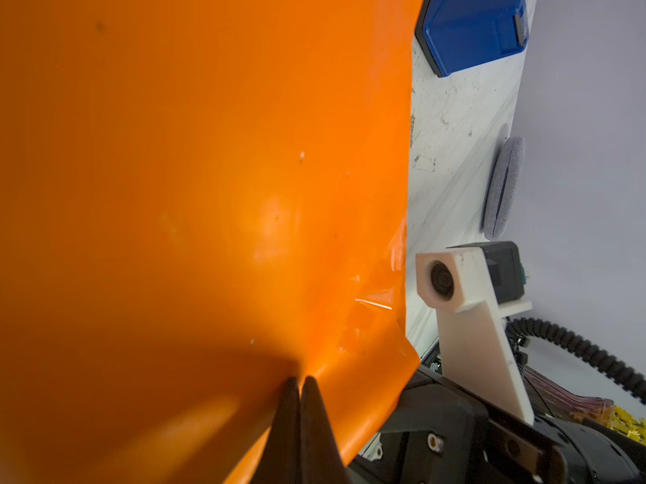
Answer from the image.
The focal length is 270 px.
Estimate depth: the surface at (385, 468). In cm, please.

around 15.1 cm

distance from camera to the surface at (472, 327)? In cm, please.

around 15.6 cm

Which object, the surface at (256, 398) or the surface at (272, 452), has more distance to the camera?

the surface at (256, 398)

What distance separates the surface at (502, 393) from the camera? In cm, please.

around 14.7 cm

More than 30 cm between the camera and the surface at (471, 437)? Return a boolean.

false

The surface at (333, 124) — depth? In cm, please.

around 6.7 cm

